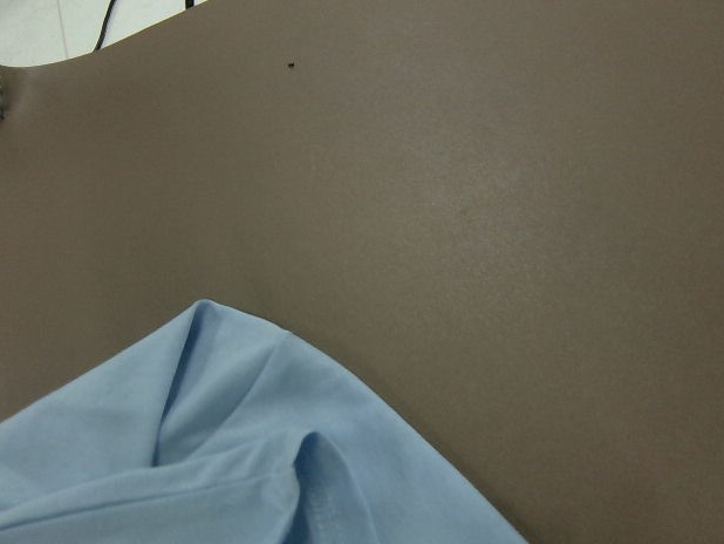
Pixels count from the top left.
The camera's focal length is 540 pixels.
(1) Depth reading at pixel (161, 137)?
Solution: 28.1 centimeters
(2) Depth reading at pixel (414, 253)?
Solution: 22.6 centimeters
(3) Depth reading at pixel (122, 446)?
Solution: 21.3 centimeters
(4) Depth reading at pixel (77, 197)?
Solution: 27.4 centimeters
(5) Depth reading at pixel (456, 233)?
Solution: 22.6 centimeters
